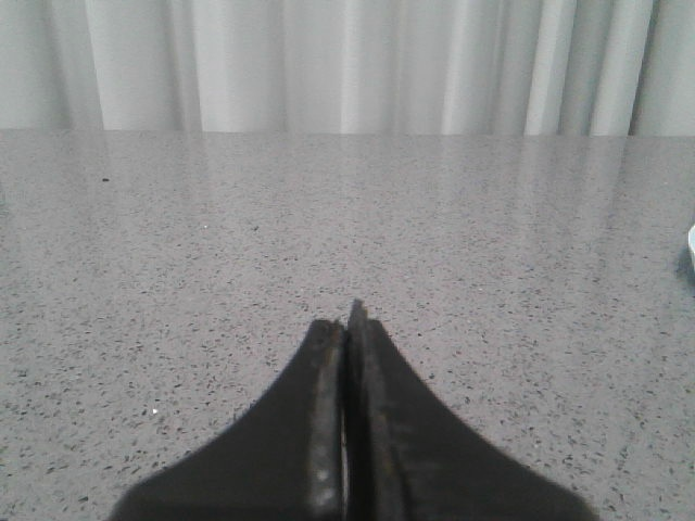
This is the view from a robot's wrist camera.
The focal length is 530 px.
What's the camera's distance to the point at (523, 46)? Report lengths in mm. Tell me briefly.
The point at (523, 46) appears at a camera distance of 662 millimetres.
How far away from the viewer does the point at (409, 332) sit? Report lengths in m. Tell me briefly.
From where the picture was taken, the point at (409, 332) is about 0.273 metres away.
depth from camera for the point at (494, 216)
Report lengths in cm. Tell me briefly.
The camera is separated from the point at (494, 216) by 42.4 centimetres.
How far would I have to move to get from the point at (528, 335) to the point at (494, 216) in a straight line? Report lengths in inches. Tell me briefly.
The point at (494, 216) lies at a distance from the point at (528, 335) of about 6.6 inches.
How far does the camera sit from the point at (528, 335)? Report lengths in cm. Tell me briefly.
The depth of the point at (528, 335) is 27.1 centimetres.
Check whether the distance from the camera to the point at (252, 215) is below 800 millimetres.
yes
